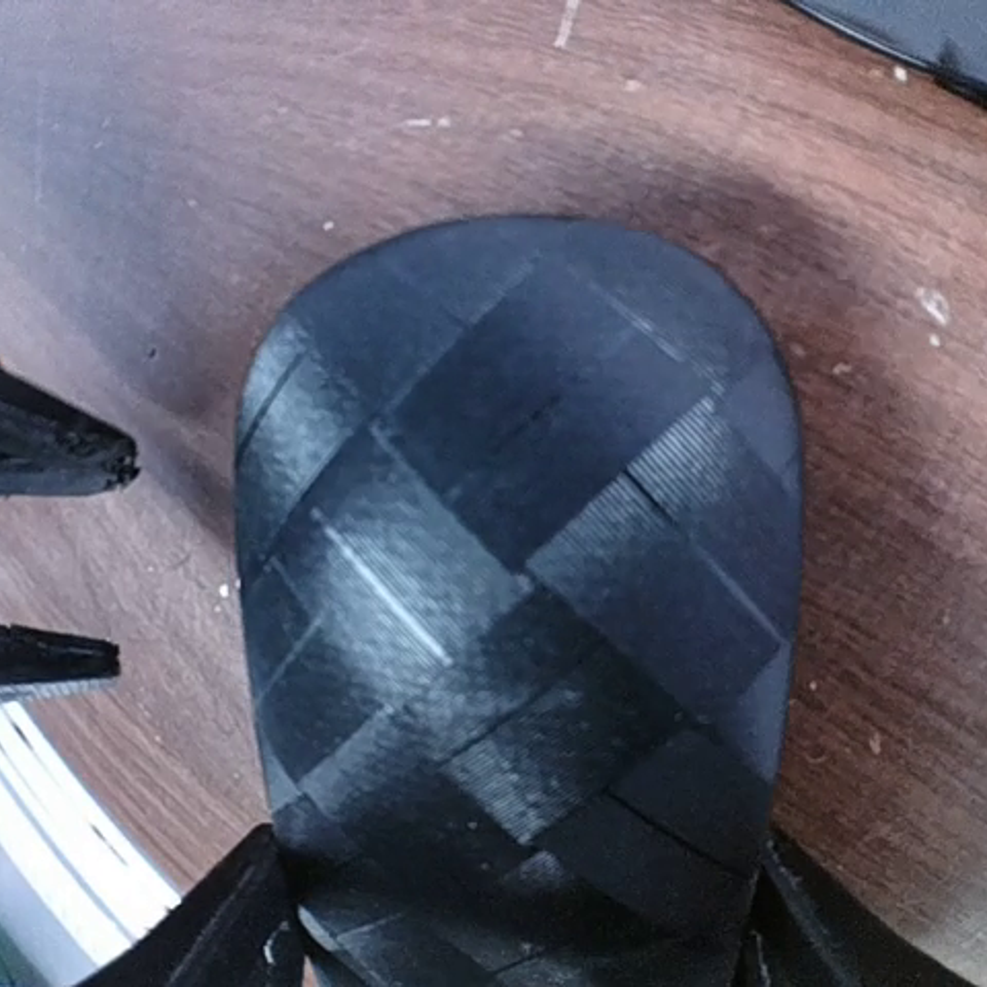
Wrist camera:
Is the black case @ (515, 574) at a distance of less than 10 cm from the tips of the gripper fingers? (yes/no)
yes

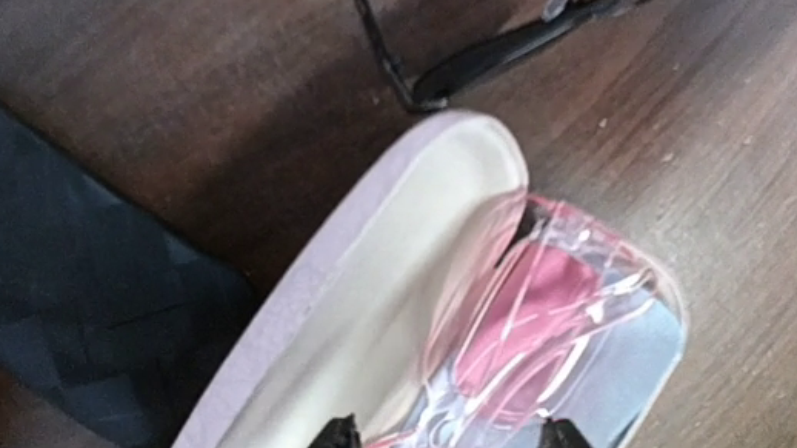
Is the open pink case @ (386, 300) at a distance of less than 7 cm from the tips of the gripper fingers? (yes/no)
yes

